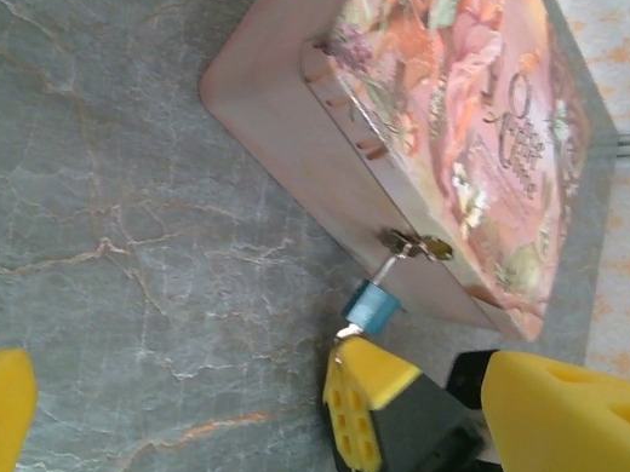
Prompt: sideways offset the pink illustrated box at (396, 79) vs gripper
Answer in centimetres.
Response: right 5.6

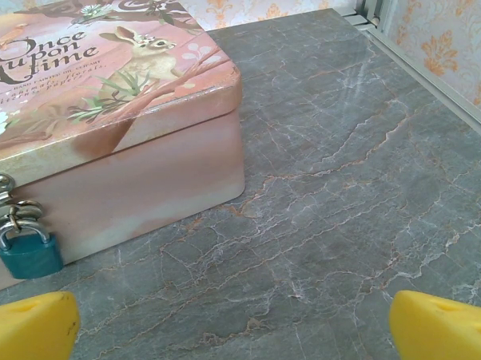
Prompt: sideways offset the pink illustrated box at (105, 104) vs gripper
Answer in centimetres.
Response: left 5.8

